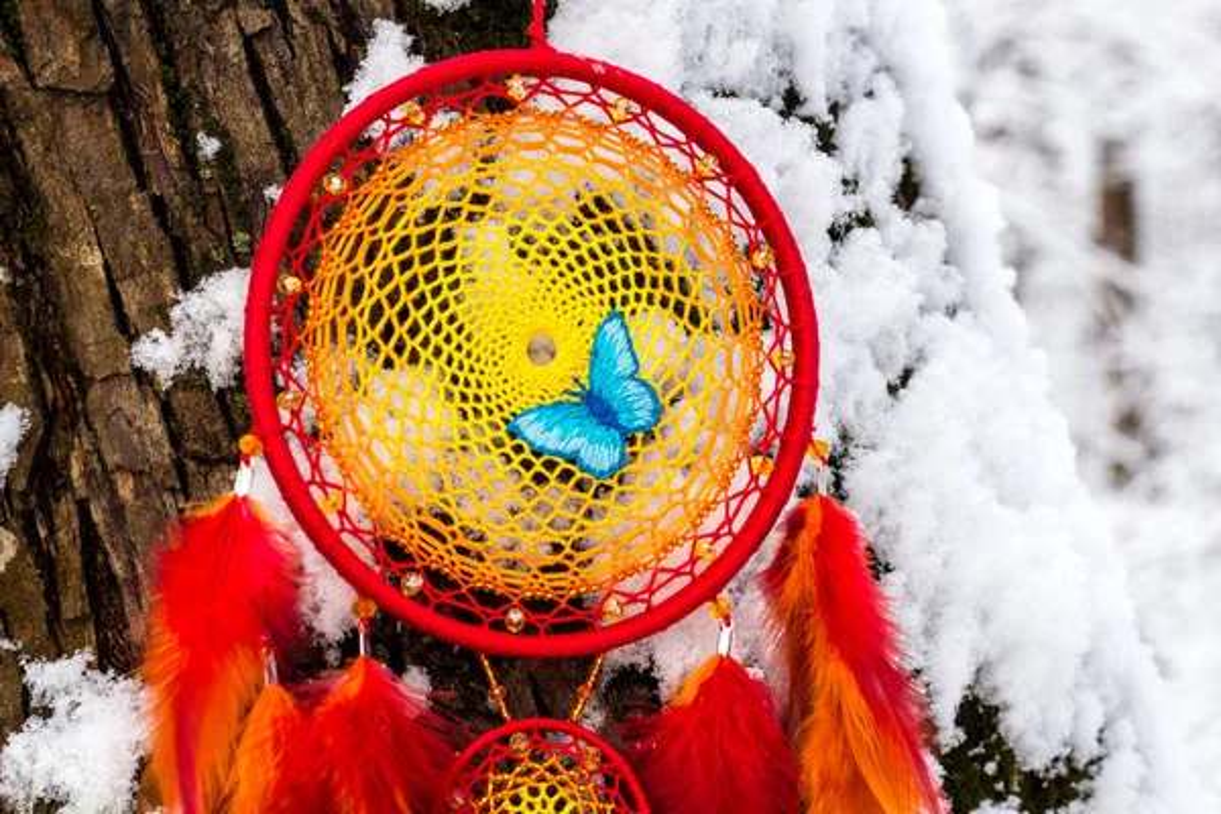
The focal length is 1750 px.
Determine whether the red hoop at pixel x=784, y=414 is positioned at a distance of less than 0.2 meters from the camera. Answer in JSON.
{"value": false}
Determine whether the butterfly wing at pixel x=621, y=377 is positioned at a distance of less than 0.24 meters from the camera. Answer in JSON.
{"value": false}
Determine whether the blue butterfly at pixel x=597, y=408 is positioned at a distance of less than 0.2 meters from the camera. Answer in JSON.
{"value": false}
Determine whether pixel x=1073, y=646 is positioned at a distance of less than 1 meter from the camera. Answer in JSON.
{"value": true}
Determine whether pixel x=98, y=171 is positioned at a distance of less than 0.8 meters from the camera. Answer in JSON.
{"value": true}
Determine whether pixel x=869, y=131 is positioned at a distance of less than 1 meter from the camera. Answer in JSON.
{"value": true}
